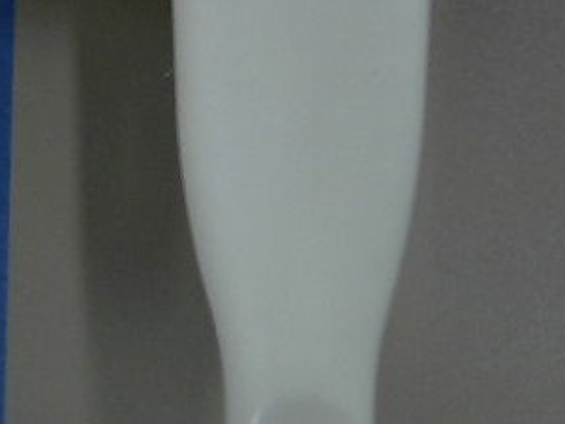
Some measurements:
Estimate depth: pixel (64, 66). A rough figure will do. 23 centimetres
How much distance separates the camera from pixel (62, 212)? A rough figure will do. 23 centimetres
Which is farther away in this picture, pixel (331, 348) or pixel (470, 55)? pixel (470, 55)
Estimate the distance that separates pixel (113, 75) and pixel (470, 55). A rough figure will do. 9 centimetres
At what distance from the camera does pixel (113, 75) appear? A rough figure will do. 23 centimetres
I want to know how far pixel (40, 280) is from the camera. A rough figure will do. 24 centimetres
